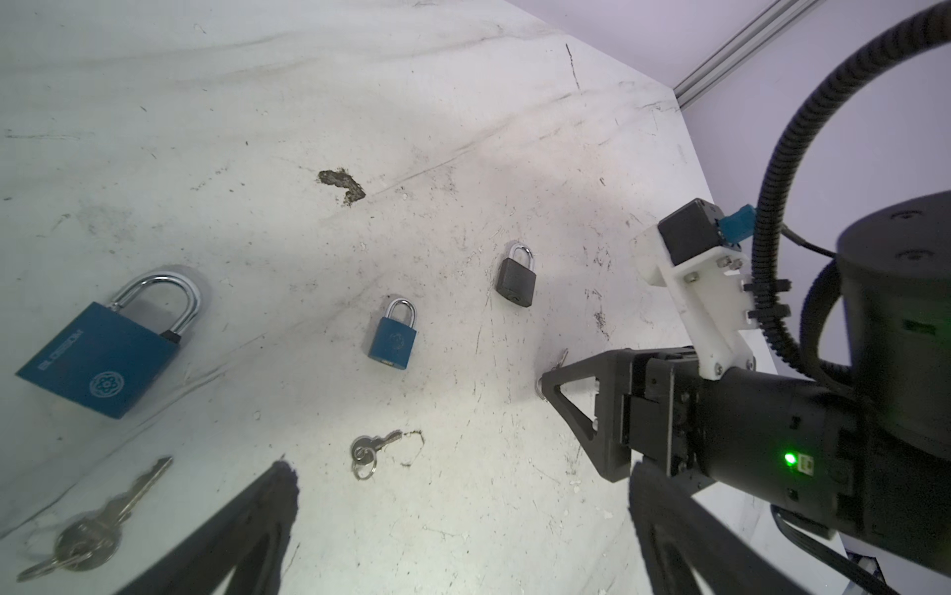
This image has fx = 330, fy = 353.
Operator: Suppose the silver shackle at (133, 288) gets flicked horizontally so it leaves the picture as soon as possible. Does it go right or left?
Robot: Left
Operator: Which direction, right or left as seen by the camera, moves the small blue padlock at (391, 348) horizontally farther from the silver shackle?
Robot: Right
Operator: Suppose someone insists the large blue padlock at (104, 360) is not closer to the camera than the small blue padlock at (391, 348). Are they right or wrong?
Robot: Wrong
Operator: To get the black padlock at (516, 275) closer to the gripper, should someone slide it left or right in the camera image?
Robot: Left
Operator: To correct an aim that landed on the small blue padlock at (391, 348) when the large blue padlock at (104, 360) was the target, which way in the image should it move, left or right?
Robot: Left
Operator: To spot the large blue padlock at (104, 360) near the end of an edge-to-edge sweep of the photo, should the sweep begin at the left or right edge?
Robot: Right
